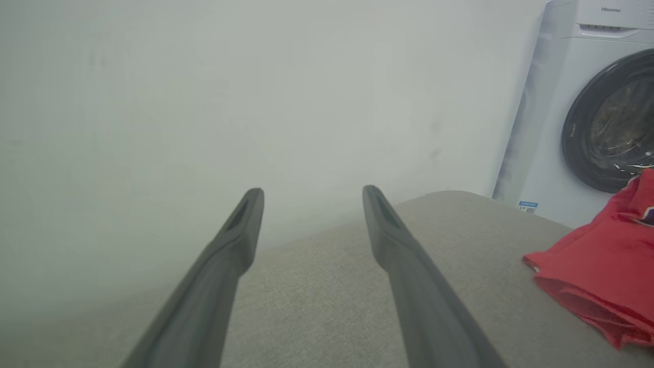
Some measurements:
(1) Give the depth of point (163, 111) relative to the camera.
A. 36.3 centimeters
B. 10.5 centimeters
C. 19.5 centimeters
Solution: A
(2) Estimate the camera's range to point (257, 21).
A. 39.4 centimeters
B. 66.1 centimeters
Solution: A
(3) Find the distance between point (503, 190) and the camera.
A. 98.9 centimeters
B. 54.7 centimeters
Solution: A
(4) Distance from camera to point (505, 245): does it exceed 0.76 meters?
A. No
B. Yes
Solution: A
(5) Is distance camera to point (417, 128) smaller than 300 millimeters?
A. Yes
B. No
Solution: B
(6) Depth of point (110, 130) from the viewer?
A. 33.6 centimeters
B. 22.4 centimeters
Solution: A
